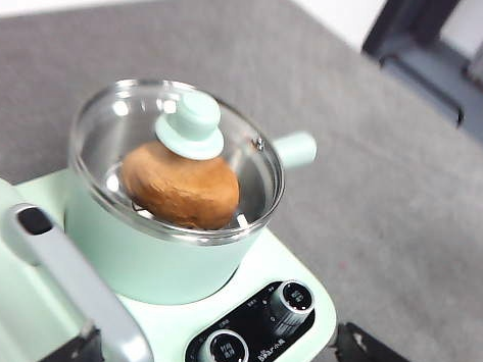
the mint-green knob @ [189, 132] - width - 0.045 metres
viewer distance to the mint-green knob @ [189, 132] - 0.313 metres
